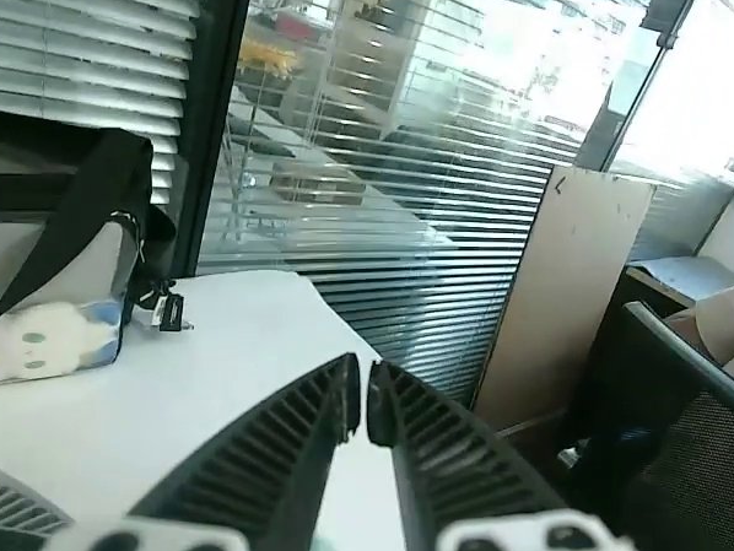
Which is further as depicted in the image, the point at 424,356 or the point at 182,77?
the point at 424,356

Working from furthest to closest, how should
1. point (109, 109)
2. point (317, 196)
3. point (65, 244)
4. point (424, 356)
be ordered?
point (424, 356), point (317, 196), point (109, 109), point (65, 244)

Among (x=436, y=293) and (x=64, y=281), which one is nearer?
(x=64, y=281)

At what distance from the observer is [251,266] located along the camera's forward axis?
2.772ft

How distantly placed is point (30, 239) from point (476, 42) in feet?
2.33

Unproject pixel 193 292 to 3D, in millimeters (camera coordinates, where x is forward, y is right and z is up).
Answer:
(724, -224, -22)

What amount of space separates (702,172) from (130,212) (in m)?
1.56

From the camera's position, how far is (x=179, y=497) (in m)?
0.09

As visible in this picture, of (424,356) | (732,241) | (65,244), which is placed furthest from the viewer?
(732,241)

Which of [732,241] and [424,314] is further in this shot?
[732,241]

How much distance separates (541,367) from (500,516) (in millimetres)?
1372

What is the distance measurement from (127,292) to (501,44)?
2.329 feet

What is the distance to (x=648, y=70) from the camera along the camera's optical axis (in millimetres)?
1165

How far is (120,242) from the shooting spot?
19.59 inches

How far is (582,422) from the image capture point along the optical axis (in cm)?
160.4

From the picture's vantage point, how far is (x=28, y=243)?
0.45 metres

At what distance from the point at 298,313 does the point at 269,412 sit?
639 millimetres

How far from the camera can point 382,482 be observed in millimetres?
525

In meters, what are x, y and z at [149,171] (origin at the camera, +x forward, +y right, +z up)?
(0.516, -0.198, 0.095)

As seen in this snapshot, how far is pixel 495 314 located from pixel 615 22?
0.64m

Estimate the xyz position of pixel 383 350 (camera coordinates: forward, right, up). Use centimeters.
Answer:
(111.7, 3.4, -15.2)

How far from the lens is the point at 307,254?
903 millimetres

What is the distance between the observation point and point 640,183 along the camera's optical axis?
129.1cm
